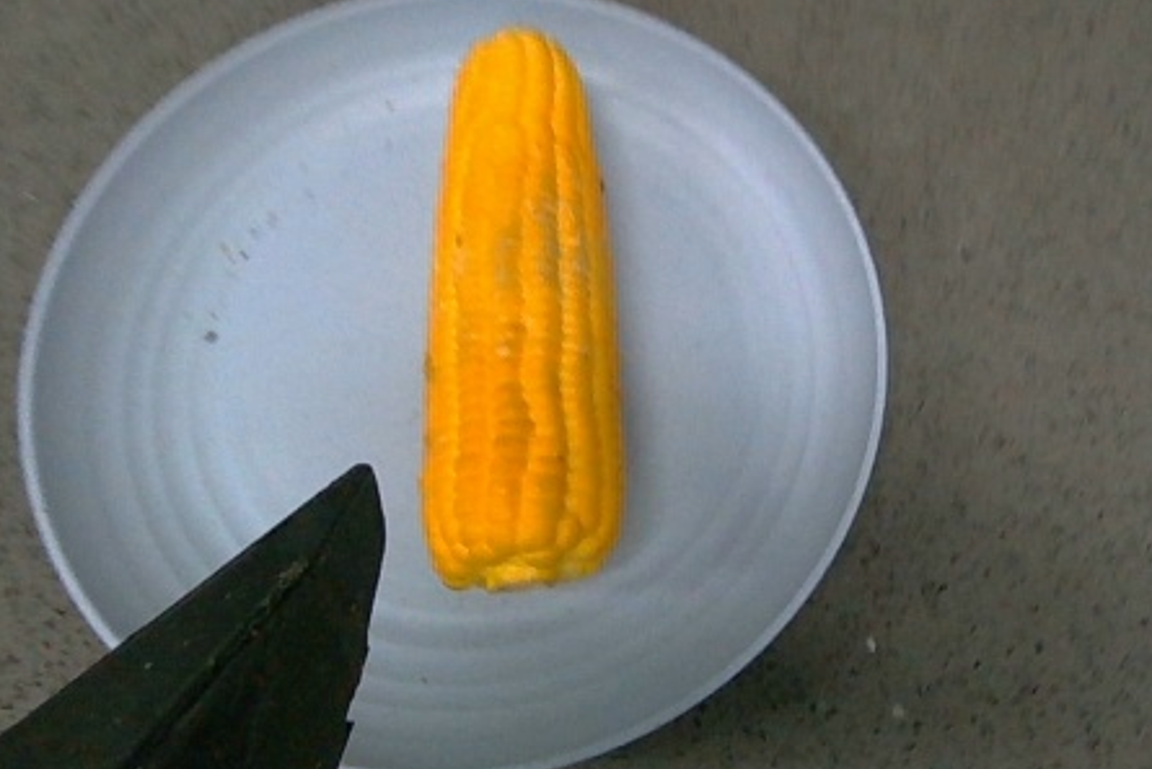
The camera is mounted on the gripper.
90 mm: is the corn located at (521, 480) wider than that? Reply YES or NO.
NO
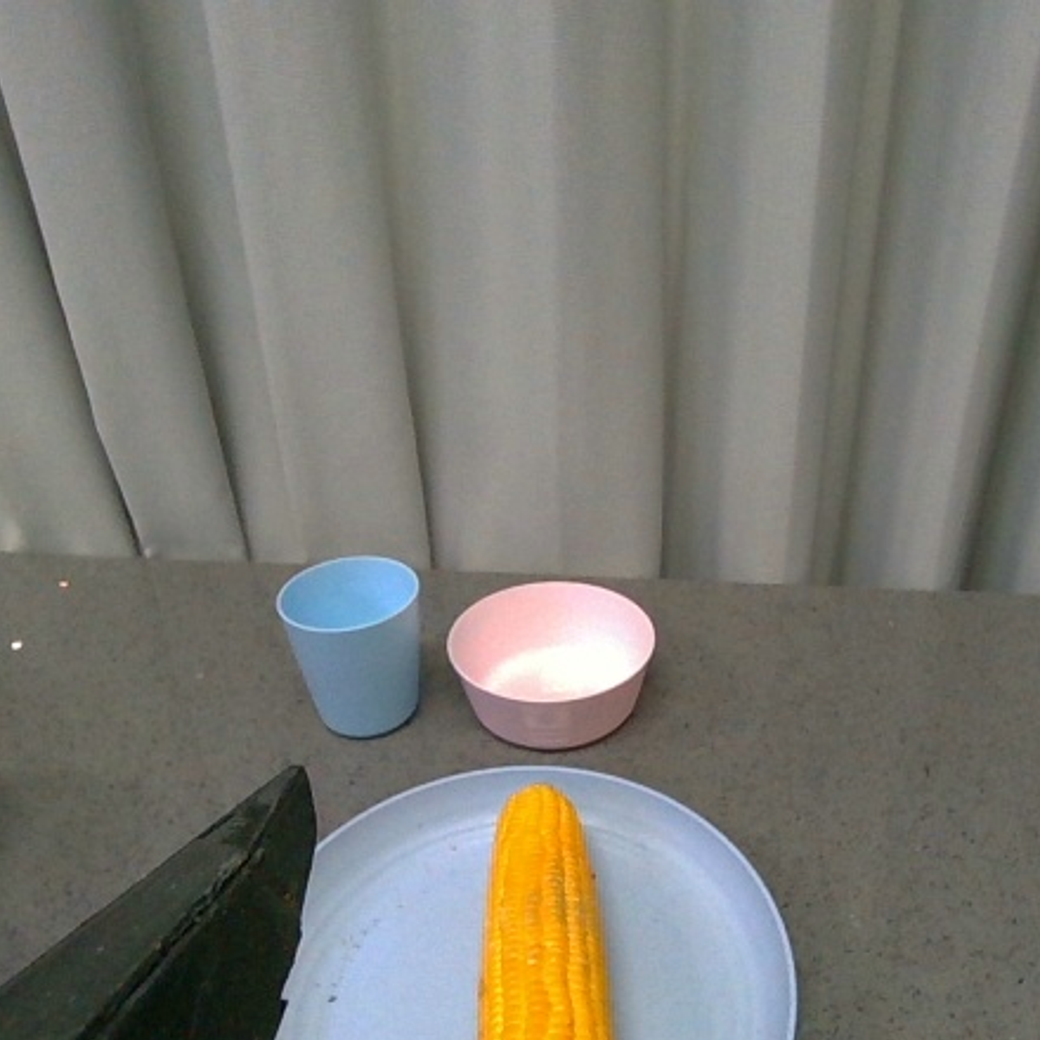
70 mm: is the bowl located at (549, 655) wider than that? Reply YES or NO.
YES
